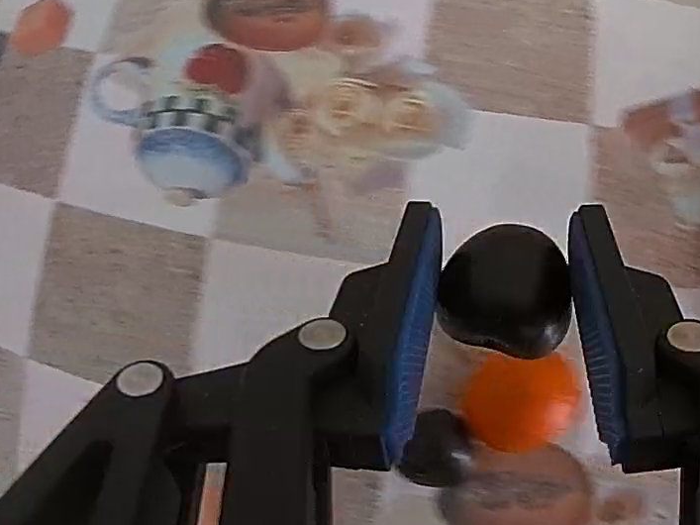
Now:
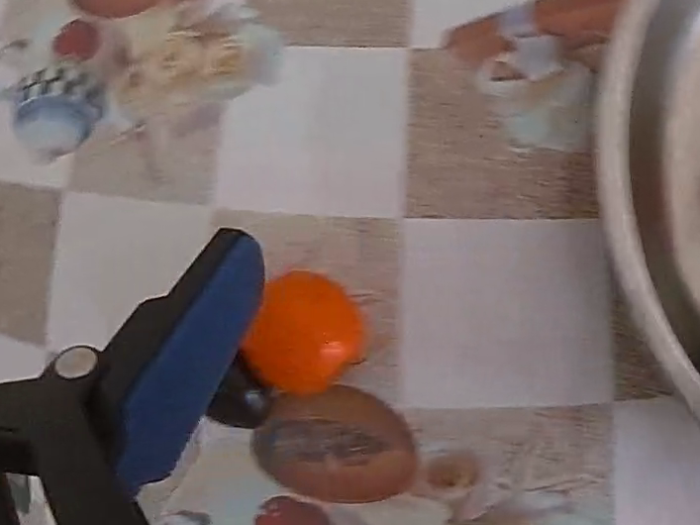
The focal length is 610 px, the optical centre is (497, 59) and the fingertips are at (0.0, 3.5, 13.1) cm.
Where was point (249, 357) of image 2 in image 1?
[463, 415]
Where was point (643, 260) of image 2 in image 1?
out of view
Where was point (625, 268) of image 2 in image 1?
out of view
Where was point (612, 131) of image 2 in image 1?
out of view
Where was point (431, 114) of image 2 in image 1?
[611, 189]
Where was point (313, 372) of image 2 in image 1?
[526, 428]
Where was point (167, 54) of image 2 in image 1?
[339, 103]
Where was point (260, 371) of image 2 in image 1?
[472, 427]
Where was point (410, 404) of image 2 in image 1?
[589, 452]
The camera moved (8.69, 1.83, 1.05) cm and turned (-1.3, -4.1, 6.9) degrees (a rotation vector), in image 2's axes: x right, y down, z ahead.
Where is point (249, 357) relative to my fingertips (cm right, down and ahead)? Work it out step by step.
Match in image 1: (463, 415)
Lens distortion: too large to triangulate
Depth ≈ 14.9 cm
Right of the camera ≈ -7.1 cm
Down from the camera ≈ 8.5 cm
From the fingertips = (right, down, depth) - fingertips = (-7.1, 8.5, 14.9) - (0.0, 3.5, 13.1) = (-7.1, 5.0, 1.8) cm
Between the fingers? no
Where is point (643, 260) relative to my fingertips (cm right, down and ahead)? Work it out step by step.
Match in image 1: out of view, so can't triangulate
Depth ≈ 15.9 cm
Right of the camera ≈ 4.0 cm
Down from the camera ≈ 5.5 cm
From the fingertips = (right, down, depth) - fingertips = (4.0, 5.5, 15.9) - (0.0, 3.5, 13.1) = (4.0, 2.0, 2.8) cm
Between the fingers? no
